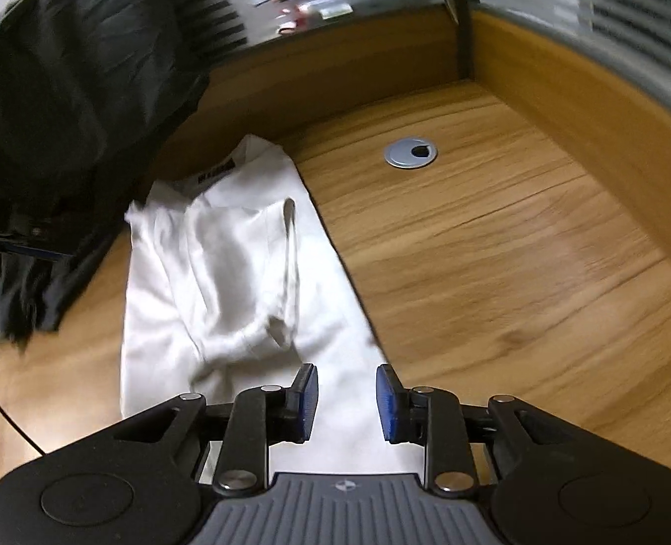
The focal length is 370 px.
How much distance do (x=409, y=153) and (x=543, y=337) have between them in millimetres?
260

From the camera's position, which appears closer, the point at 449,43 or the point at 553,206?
the point at 553,206

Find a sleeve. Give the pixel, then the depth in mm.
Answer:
(254, 271), 348 mm

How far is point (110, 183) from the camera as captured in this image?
436 millimetres

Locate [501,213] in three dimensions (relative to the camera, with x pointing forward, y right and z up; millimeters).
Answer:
(326, 158, 58)

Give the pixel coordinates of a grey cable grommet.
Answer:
(410, 151)

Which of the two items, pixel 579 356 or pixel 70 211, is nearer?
pixel 579 356

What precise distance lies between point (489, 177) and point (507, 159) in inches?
1.66

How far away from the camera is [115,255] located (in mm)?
445

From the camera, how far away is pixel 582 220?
29.8 cm

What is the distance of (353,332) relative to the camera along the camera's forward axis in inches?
11.40

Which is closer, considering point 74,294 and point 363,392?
point 363,392

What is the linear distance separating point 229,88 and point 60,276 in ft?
1.163

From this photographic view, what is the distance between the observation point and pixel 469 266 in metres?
0.299

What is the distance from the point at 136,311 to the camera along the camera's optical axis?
36.0 cm

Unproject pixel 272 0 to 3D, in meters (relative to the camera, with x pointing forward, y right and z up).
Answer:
(0.385, -0.087, 0.360)

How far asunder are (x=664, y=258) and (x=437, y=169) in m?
0.264

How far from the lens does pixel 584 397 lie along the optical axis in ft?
0.685

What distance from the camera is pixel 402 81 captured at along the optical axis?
1.631ft
